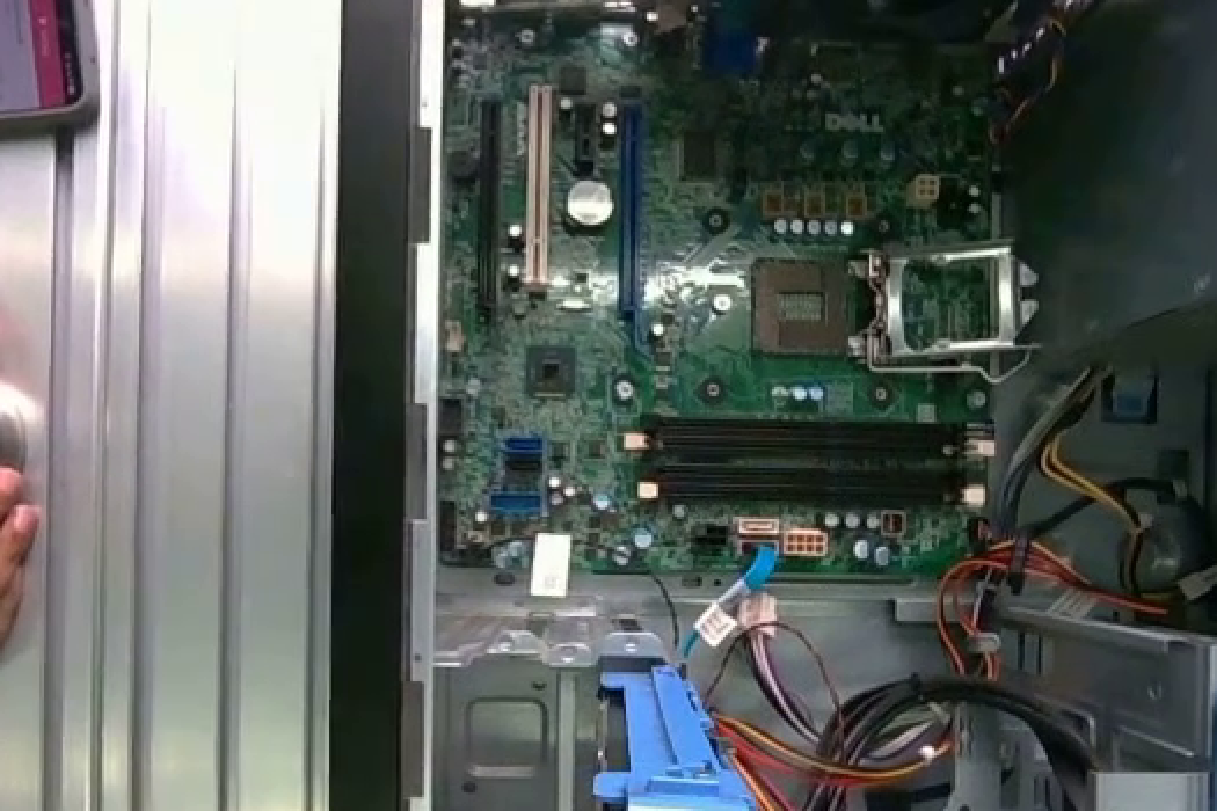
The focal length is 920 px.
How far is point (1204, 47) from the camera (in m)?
0.281
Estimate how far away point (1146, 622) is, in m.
0.387
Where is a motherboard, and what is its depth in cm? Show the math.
Position in the image: (666, 202)
Edges: (708, 572), (722, 46)
Apparent span = √((722 - 708)² + (572 - 46)²) = 526 px
Physical span ≈ 22.9 cm
Distance = focal length × physical span / apparent span = 920 × 22.9 / 526 = 40.1 cm
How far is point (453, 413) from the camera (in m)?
0.394
